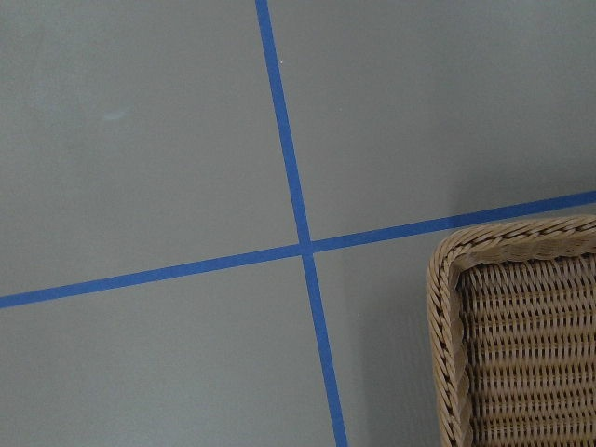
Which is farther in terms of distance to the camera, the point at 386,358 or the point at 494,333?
the point at 386,358

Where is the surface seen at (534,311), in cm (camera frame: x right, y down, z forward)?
(19.0, 6.9, 34.8)

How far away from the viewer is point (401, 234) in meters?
0.372

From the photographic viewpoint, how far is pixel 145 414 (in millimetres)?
389

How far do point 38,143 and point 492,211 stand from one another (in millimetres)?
403

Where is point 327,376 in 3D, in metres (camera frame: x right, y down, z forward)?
(0.026, 0.133, 0.379)

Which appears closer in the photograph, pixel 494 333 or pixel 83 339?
pixel 494 333

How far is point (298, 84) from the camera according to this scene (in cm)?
37.3

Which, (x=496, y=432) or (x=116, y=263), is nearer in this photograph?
(x=496, y=432)

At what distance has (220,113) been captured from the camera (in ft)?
1.240

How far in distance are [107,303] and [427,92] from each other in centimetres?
33.6

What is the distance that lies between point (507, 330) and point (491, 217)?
9.3cm

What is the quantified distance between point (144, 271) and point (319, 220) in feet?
0.533

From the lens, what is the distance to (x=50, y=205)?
15.32 inches

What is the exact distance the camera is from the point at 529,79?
1.188 ft

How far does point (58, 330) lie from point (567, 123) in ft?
1.575

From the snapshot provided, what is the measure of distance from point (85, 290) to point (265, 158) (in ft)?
0.660

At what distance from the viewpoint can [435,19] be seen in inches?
14.39

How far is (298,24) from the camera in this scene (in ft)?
1.221

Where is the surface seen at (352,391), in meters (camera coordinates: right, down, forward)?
(0.048, 0.145, 0.378)

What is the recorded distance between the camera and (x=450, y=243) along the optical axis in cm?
30.5
